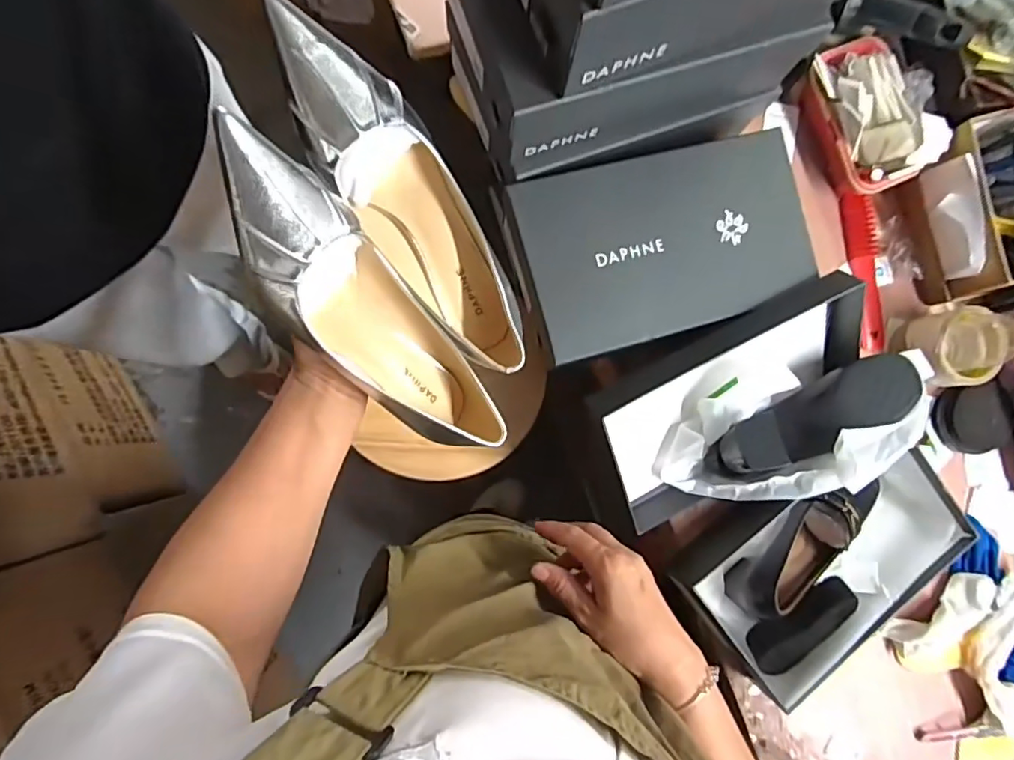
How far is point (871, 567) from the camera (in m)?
0.59
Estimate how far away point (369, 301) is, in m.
0.34
